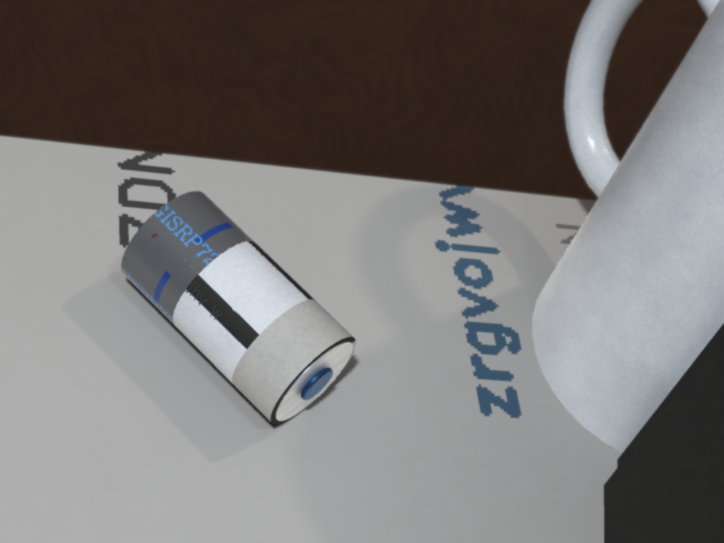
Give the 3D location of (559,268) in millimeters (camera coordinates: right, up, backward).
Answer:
(48, 1, -374)

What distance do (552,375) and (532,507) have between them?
0.037m

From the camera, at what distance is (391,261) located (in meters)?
0.384

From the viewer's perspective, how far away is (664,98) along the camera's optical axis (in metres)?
0.331

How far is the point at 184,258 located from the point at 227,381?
31 mm

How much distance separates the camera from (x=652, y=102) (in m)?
0.736

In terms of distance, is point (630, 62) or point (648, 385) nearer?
point (648, 385)

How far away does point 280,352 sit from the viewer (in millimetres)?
327

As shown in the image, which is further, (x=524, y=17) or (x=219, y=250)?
(x=524, y=17)

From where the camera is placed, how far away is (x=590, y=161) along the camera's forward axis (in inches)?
15.22

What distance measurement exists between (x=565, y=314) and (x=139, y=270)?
0.331 ft

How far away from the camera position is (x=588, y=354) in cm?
35.8

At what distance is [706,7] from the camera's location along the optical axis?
34.0cm

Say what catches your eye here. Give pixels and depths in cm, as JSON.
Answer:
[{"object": "battery", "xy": [237, 305], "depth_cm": 33.1}]

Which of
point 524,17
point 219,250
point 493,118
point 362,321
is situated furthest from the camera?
point 493,118

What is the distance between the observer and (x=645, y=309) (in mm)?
338

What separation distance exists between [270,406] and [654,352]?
0.284 ft

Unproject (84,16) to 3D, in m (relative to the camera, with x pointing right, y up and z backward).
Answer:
(-0.117, 0.108, -0.652)
